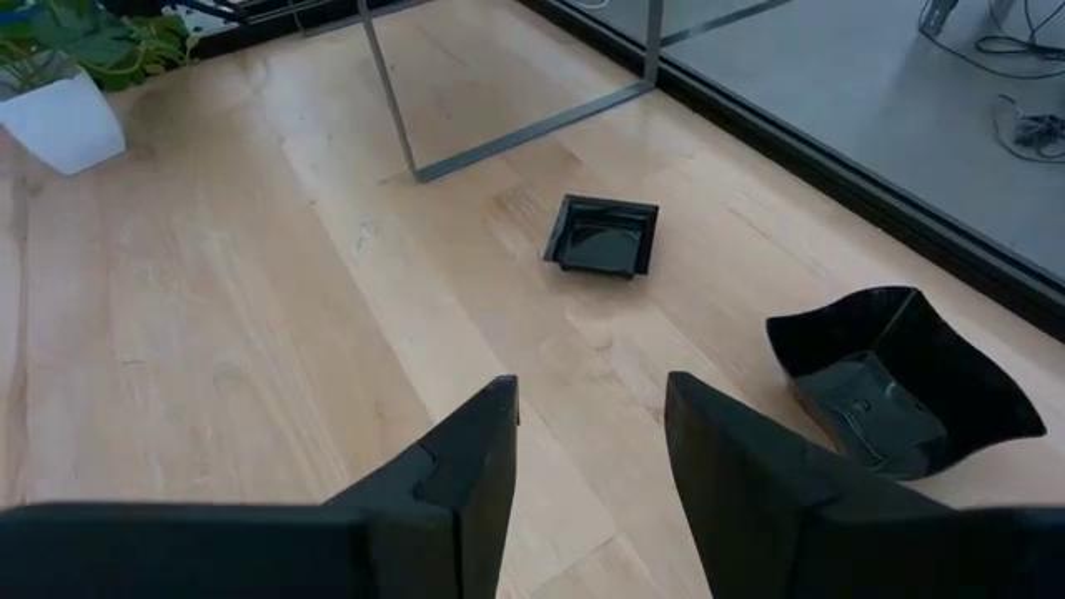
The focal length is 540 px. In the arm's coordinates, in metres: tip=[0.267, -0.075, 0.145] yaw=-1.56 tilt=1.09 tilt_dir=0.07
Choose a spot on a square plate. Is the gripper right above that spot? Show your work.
Square plate: pixel (603, 233)
Where the gripper would land: (600, 589)
Offset right in the image: about 0.018 m
Offset up in the image: about 0.204 m
Image right, in the arm's axes = (cos(yaw), sin(yaw)) = (cos(-1.56), sin(-1.56)) = (0.011, -1.000)
Image up, in the arm's axes = (-sin(yaw), cos(yaw)) = (1.000, 0.011)
Move = offset right * image right + offset up * image up = 0.018 * (0.011, -1.000) + 0.204 * (1.000, 0.011) = (0.204, -0.016) m
Goal = tip + move = (0.267, -0.075) + (0.204, -0.016) = (0.471, -0.091) m
Distance to move = sqrt(0.204^2 + (-0.016)^2) = 0.205 m
Lined up (within 0.02 m)? 0.205 >= 0.02, so no
